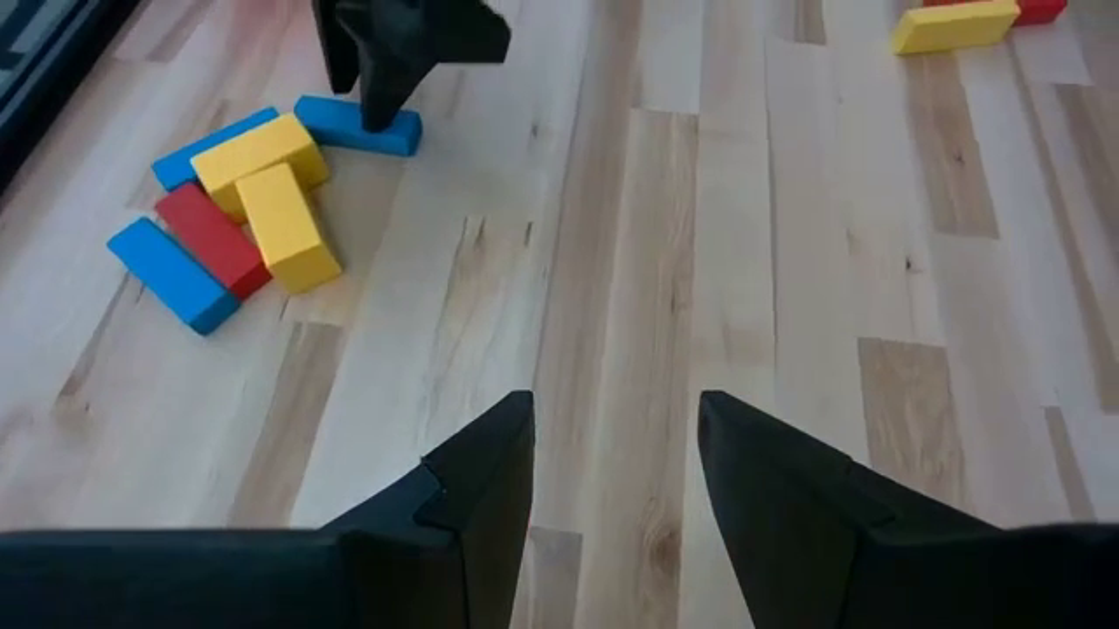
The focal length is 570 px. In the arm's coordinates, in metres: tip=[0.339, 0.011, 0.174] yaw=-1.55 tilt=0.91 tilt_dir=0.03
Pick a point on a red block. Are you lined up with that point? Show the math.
Red block: pixel (212, 236)
Going straight down, the gripper lands at: (594, 561)
Error right in the image ≈ -0.203 m
Error up in the image ≈ 0.158 m
Image right, in the arm's axes = (cos(yaw), sin(yaw)) = (cos(-1.55), sin(-1.55)) = (0.021, -1.000)
Image up, in the arm's axes = (-sin(yaw), cos(yaw)) = (1.000, 0.021)
Move = error right * image right + error up * image up = -0.203 * (0.021, -1.000) + 0.158 * (1.000, 0.021) = (0.154, 0.206) m
Target = tip + move = (0.339, 0.011) + (0.154, 0.206) = (0.493, 0.217) m
Length of the move = sqrt(0.154^2 + 0.206^2) = 0.257 m
Lined up (within 0.02 m)? 0.257 >= 0.02, so no
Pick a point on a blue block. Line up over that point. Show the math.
Blue block: pixel (193, 294)
Going straight down, the gripper lands at: (594, 561)
Error right in the image ≈ -0.203 m
Error up in the image ≈ 0.122 m
Image right, in the arm's axes = (cos(yaw), sin(yaw)) = (cos(-1.55), sin(-1.55)) = (0.021, -1.000)
Image up, in the arm's axes = (-sin(yaw), cos(yaw)) = (1.000, 0.021)
Move = error right * image right + error up * image up = -0.203 * (0.021, -1.000) + 0.122 * (1.000, 0.021) = (0.118, 0.206) m
Target = tip + move = (0.339, 0.011) + (0.118, 0.206) = (0.457, 0.217) m
Length of the move = sqrt(0.118^2 + 0.206^2) = 0.237 m
Lined up to begin with (within 0.02 m)? 0.237 >= 0.02, so no
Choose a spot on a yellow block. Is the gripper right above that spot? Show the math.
Yellow block: pixel (301, 262)
Going straight down, the gripper lands at: (594, 561)
Error right in the image ≈ -0.147 m
Error up in the image ≈ 0.137 m
Image right, in the arm's axes = (cos(yaw), sin(yaw)) = (cos(-1.55), sin(-1.55)) = (0.021, -1.000)
Image up, in the arm's axes = (-sin(yaw), cos(yaw)) = (1.000, 0.021)
Move = error right * image right + error up * image up = -0.147 * (0.021, -1.000) + 0.137 * (1.000, 0.021) = (0.134, 0.150) m
Target = tip + move = (0.339, 0.011) + (0.134, 0.150) = (0.473, 0.161) m
Length of the move = sqrt(0.134^2 + 0.150^2) = 0.201 m
Lined up (within 0.02 m)? 0.201 >= 0.02, so no
